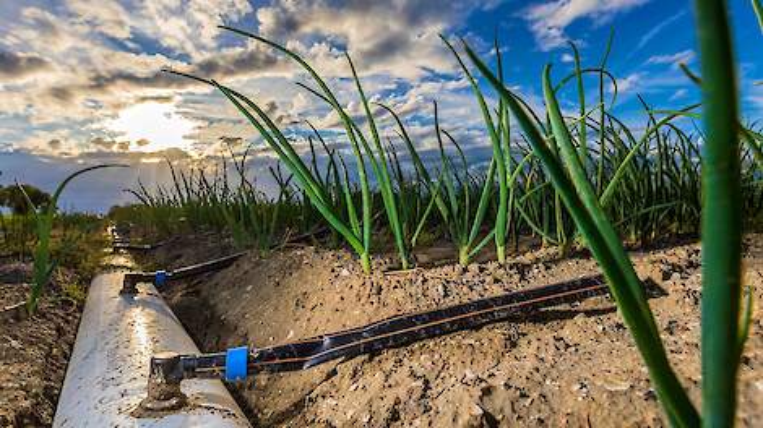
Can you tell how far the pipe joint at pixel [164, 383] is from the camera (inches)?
25.2 in
